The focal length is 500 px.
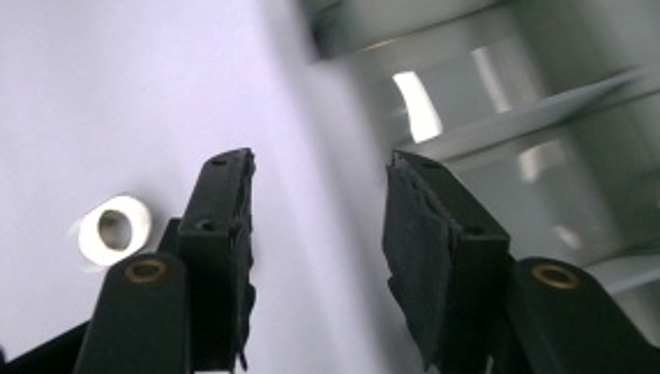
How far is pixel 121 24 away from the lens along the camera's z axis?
0.182 metres

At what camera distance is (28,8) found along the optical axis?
18.1 cm

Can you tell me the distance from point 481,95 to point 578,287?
0.123 meters

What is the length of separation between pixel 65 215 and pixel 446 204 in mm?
141

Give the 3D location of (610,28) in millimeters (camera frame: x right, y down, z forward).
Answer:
(100, -57, 189)

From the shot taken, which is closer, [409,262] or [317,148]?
[409,262]

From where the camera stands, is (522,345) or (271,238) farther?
(271,238)

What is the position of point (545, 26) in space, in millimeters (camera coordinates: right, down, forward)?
(77, -58, 188)

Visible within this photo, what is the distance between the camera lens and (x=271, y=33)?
0.183 meters

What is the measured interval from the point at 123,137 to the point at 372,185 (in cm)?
9.1

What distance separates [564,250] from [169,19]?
0.527 feet

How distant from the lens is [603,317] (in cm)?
6.4

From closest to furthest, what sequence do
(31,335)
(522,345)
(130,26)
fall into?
(522,345), (31,335), (130,26)

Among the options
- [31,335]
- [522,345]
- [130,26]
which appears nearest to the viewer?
[522,345]

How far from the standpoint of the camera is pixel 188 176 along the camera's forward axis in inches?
6.79

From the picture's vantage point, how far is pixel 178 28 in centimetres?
18.2

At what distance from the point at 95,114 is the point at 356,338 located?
121mm

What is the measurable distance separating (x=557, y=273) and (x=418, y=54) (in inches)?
4.98

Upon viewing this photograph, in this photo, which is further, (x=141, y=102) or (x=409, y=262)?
(x=141, y=102)

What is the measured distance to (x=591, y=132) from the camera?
0.595 ft

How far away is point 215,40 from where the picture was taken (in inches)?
7.16

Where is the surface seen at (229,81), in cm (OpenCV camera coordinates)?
(-3.7, -3.9, 17.9)

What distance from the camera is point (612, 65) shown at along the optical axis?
18.7 centimetres
